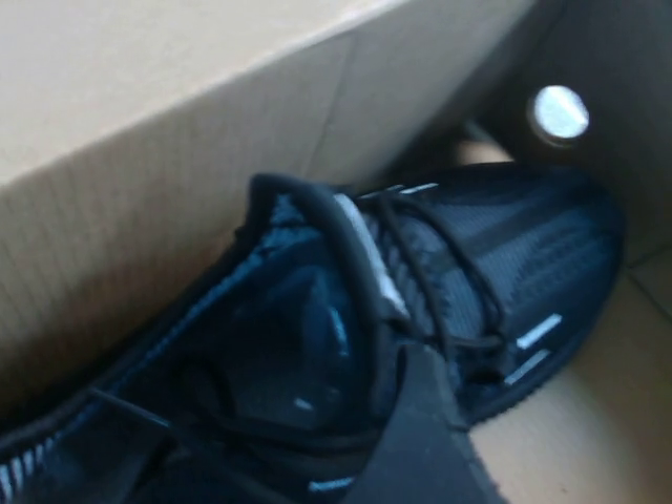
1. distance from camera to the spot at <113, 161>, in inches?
5.6 in
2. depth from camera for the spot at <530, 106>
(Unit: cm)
29.9 cm
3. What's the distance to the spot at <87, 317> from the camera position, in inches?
7.6 in
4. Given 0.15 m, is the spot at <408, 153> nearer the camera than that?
No
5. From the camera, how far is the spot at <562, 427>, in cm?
26.7 cm
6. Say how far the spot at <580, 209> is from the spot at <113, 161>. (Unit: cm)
18.5 cm
